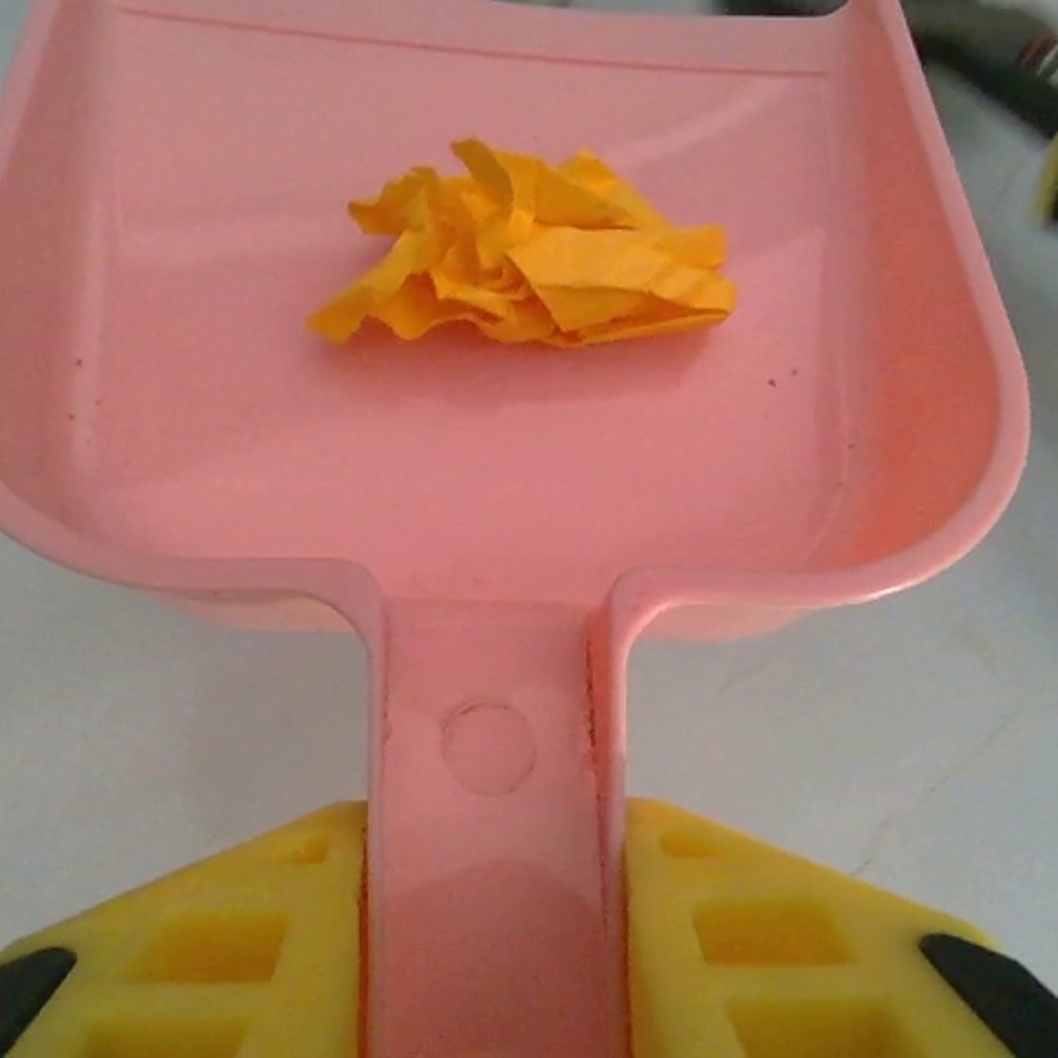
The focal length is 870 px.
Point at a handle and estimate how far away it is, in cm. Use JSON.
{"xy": [486, 750], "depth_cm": 8.5}
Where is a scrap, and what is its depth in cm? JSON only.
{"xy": [525, 247], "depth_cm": 13.8}
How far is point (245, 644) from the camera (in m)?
0.255
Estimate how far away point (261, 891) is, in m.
0.075
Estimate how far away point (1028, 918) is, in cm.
26.9
